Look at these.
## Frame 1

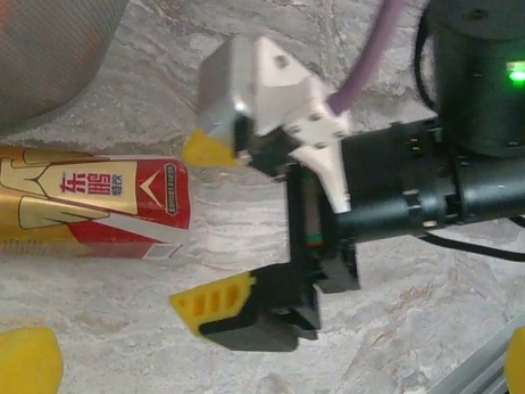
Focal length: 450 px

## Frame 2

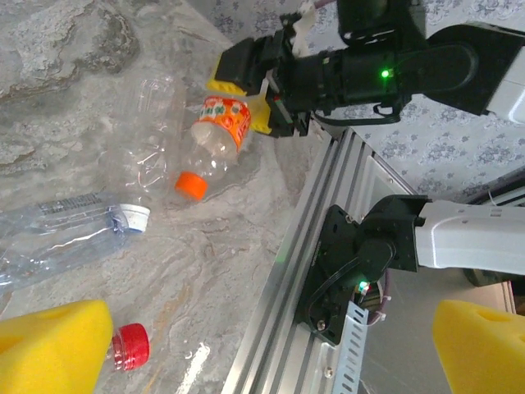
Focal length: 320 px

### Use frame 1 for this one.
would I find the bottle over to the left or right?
Left.

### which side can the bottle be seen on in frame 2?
Left.

